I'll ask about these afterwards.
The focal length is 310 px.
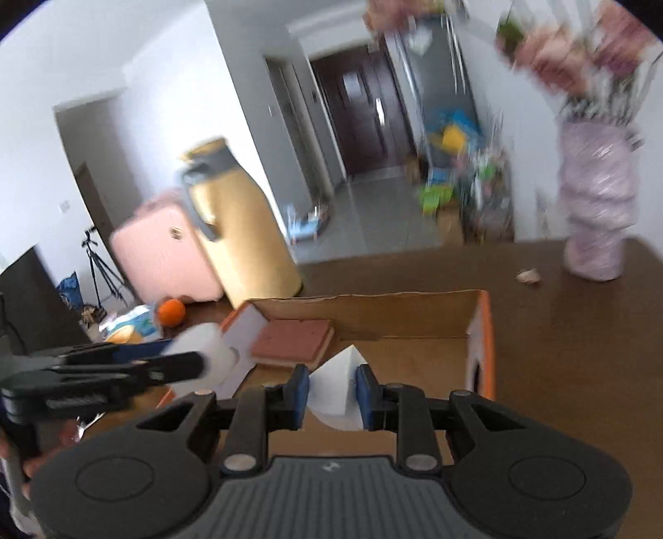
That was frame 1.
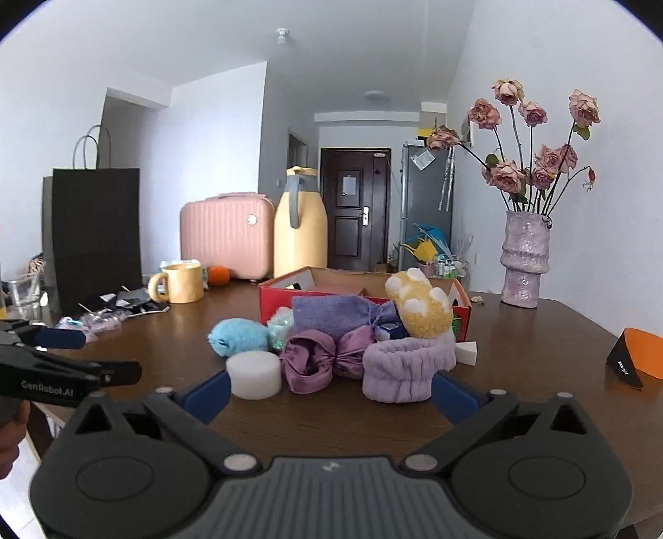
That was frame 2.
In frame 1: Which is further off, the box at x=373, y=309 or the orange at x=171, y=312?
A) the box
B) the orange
B
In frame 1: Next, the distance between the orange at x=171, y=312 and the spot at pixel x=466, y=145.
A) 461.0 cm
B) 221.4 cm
B
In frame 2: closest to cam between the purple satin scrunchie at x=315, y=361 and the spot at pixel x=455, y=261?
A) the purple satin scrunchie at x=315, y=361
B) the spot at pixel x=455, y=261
A
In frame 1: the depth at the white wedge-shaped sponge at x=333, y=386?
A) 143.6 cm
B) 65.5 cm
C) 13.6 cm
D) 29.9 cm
C
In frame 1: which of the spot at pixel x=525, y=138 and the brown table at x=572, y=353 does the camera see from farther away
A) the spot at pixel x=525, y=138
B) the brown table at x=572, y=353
A
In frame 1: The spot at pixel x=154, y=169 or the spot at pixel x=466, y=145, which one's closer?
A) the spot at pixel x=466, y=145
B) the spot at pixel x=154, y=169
A
